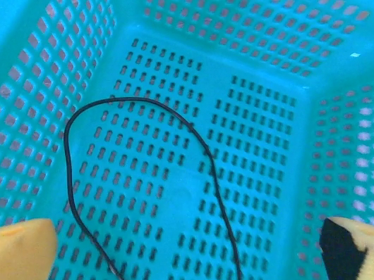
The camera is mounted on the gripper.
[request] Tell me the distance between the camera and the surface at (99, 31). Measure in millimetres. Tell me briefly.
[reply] Somewhere near 213 mm.
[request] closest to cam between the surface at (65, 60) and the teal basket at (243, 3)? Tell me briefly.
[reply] The surface at (65, 60) sits closer.
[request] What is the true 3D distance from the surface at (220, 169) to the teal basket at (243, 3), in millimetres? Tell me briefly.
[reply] 139 mm or so.
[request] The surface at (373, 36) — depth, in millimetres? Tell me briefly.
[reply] Its depth is about 210 mm.
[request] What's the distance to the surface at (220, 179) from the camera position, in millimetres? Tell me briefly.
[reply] Estimated at 236 mm.
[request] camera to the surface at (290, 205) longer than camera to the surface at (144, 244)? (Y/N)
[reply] Y
